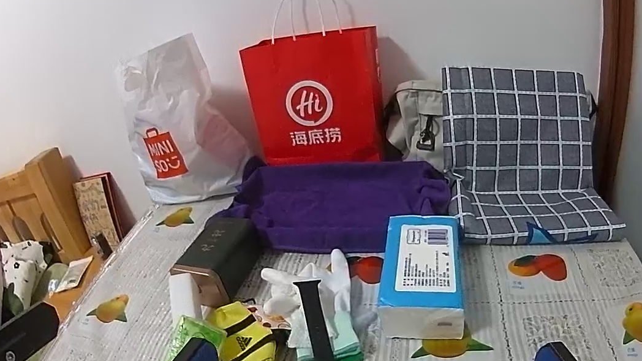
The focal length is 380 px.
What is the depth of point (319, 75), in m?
0.601
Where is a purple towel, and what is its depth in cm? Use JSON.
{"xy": [305, 206], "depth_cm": 64.3}
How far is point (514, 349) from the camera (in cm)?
37.8
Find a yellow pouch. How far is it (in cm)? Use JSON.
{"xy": [247, 350], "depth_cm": 38.1}
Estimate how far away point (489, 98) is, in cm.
56.3
